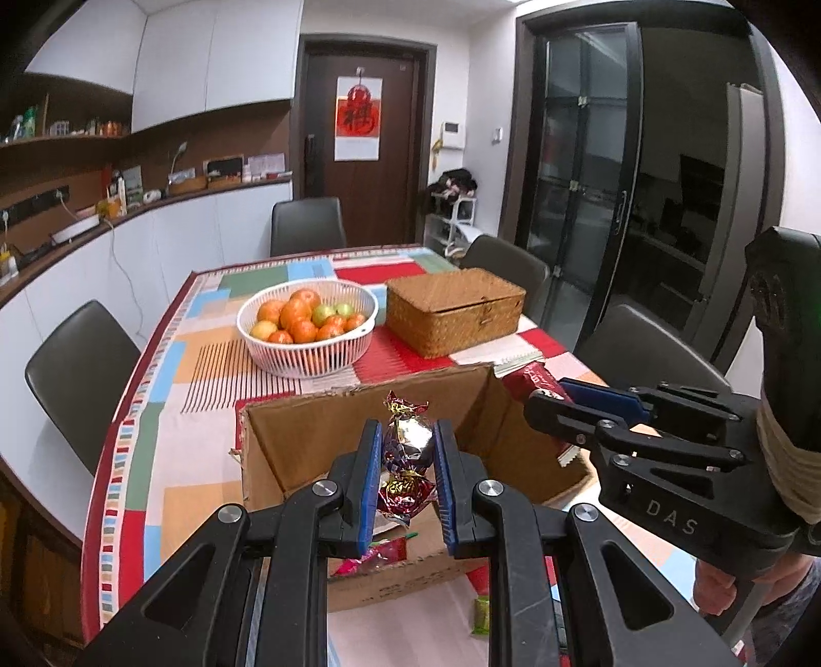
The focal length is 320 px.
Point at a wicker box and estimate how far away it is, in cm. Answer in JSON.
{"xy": [440, 313], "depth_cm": 51.0}
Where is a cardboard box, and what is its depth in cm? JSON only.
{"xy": [292, 438], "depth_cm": 25.6}
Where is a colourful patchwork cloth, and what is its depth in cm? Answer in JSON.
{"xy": [167, 469], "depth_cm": 30.8}
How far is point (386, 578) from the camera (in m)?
0.15
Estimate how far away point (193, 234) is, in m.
1.45
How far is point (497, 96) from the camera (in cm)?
149.9
